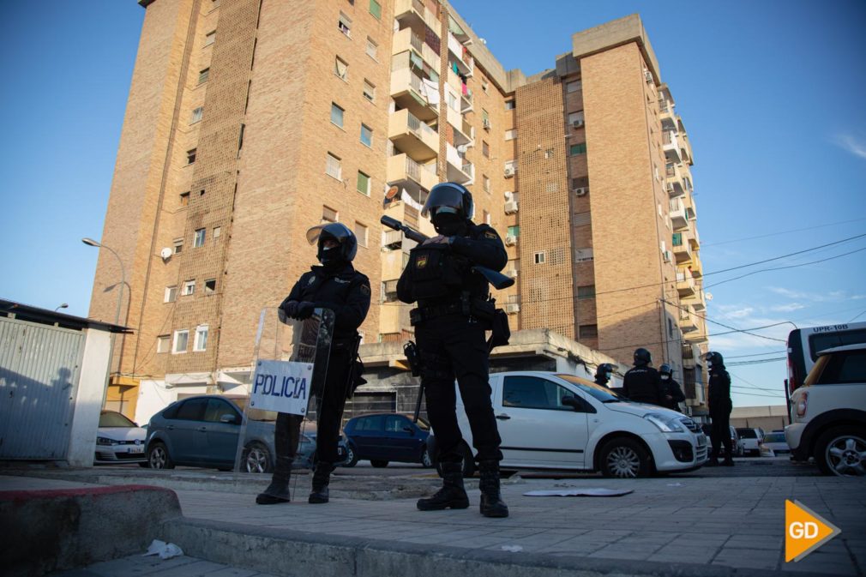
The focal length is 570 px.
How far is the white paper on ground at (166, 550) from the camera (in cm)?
258.8
